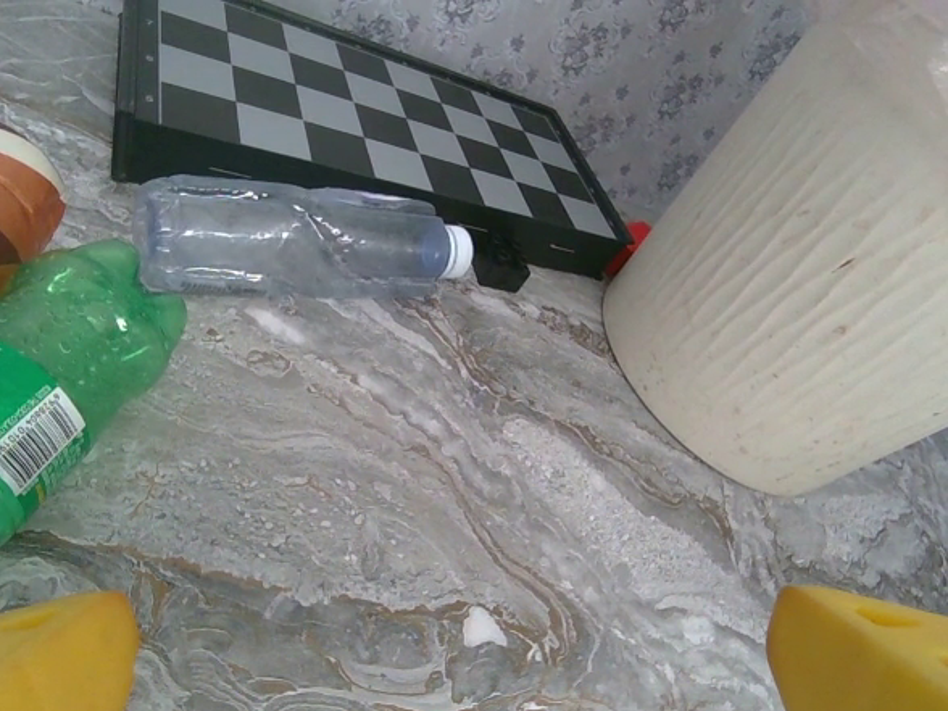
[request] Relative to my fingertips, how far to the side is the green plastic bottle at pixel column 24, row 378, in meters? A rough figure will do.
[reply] left: 0.13 m
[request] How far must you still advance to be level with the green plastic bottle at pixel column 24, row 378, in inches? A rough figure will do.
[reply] 4 in
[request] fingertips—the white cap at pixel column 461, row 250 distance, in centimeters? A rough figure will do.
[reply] 30 cm
